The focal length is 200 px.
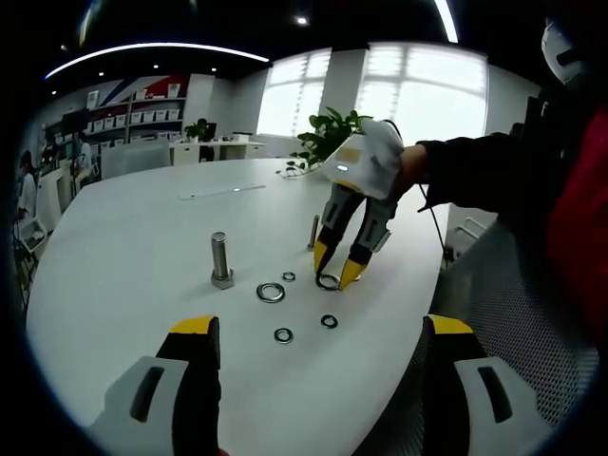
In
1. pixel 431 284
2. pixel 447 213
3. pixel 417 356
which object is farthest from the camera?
pixel 447 213

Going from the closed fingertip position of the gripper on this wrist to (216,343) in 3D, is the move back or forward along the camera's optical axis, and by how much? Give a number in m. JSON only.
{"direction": "back", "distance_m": 0.036}

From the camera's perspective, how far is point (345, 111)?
99.54 inches

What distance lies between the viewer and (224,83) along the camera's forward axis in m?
3.980

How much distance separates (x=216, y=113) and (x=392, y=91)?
458.9 cm

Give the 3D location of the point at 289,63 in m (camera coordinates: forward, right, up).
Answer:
(2.983, -0.539, 3.454)

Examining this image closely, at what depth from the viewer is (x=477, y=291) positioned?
211 mm

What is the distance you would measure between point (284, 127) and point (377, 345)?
3957 mm

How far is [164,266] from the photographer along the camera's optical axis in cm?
22.7

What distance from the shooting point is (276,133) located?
11.865 ft

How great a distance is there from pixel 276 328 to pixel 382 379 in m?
0.121

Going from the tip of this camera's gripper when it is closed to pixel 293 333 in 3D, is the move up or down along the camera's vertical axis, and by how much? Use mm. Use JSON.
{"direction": "down", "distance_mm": 45}

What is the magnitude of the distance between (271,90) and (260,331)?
15.141 feet

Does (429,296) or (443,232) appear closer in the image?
(429,296)

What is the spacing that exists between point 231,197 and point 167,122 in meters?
5.200

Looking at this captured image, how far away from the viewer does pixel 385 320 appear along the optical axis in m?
0.225

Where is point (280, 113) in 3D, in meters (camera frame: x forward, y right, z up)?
(3.431, -0.691, 2.361)

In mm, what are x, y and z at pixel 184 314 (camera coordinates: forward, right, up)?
(172, -142, -89)

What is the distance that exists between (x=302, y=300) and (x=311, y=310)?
0.018 m

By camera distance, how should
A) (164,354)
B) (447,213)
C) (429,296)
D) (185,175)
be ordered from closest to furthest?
(164,354) < (429,296) < (185,175) < (447,213)

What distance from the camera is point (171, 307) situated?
174 mm

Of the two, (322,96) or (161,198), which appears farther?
(322,96)

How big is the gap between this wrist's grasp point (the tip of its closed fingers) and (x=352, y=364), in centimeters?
9.1

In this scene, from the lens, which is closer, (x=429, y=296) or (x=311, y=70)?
(x=429, y=296)

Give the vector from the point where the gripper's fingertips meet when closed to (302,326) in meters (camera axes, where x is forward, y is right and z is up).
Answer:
(0.085, -0.018, -0.041)

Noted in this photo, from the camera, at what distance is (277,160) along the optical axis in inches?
51.66

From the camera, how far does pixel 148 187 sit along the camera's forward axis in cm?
50.3
